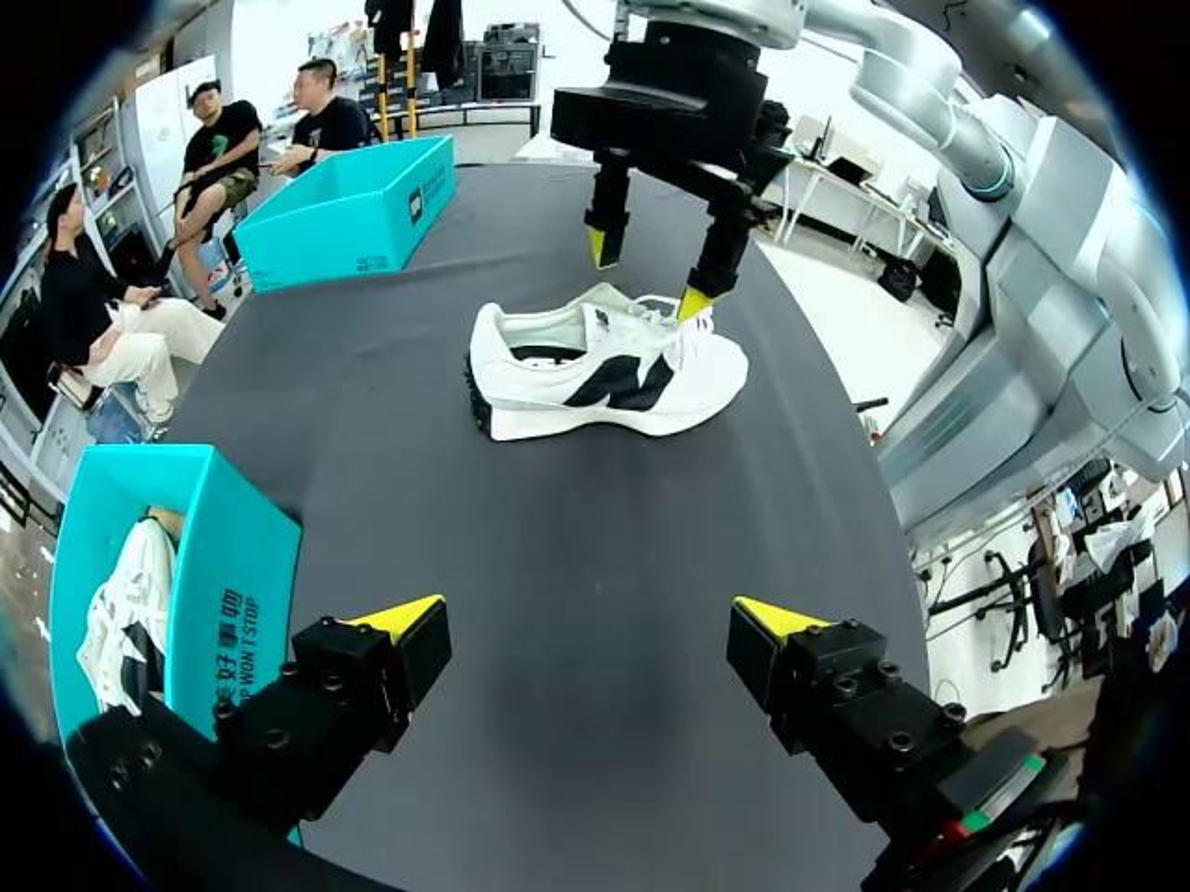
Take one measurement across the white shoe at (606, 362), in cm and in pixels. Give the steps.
Real size ~ 12.8 cm
Edges: (604, 285), (608, 422)
Apparent size = sqrt((608 - 604)**2 + (422 - 285)**2) = 137 px
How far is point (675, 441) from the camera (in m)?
0.389
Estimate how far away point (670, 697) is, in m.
0.261
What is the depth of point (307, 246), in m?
0.408
